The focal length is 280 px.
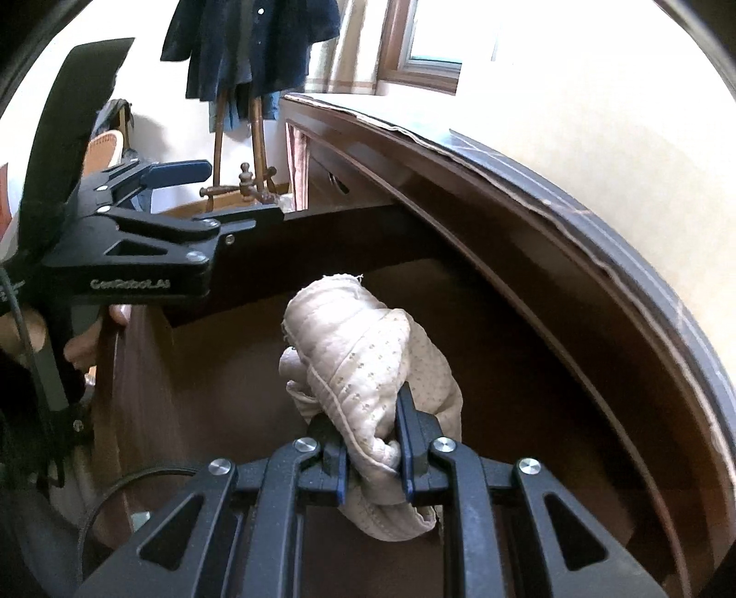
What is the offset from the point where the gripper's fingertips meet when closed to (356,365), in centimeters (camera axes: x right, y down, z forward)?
(-0.6, -2.1, -4.0)

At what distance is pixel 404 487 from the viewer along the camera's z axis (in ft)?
0.221

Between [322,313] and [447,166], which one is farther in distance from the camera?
[447,166]

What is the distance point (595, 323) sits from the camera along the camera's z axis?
0.094m

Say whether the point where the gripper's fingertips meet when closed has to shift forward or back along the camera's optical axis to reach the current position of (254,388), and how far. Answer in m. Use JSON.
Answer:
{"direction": "forward", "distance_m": 0.040}

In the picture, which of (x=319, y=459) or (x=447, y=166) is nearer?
(x=319, y=459)

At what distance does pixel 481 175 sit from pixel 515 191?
0.021 m

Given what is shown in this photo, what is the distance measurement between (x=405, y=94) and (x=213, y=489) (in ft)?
4.276

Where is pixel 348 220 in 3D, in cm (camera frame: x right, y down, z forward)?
(-1.8, -7.4, 20.6)

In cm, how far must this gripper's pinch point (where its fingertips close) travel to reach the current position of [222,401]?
10.4

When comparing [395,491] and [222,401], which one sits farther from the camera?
[222,401]

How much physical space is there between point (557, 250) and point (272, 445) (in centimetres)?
17.9

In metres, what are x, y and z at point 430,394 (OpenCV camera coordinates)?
(0.022, 0.030, 0.104)

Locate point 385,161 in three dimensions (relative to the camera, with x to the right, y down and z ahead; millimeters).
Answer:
(10, -116, 188)

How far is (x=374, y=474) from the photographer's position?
76 millimetres

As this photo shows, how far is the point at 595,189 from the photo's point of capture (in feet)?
0.444

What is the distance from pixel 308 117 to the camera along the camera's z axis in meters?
0.283

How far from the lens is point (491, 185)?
0.120 metres

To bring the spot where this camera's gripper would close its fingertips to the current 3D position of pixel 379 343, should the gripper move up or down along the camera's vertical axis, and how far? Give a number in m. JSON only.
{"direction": "up", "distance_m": 0.028}

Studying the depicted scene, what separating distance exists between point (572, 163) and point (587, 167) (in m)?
0.013

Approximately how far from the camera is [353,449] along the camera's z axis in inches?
3.09

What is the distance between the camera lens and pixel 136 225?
0.205ft

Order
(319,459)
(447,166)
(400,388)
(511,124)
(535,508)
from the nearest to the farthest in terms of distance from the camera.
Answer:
1. (535,508)
2. (319,459)
3. (400,388)
4. (447,166)
5. (511,124)

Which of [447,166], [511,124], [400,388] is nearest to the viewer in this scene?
[400,388]

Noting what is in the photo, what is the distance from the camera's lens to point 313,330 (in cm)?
9.8

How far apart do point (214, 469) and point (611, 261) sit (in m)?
0.149

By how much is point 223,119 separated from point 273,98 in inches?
9.33
